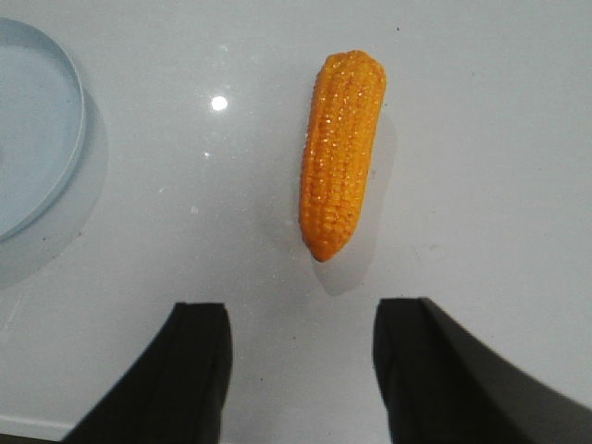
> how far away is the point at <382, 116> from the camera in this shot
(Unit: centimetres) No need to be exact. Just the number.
32
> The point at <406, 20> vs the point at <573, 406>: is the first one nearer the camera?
no
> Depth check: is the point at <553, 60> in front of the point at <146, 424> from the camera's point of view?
no
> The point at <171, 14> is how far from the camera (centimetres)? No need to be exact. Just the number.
36
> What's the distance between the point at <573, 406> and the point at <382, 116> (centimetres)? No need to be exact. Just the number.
27
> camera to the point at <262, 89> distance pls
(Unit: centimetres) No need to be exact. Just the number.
34
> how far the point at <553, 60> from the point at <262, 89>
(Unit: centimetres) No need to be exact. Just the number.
21
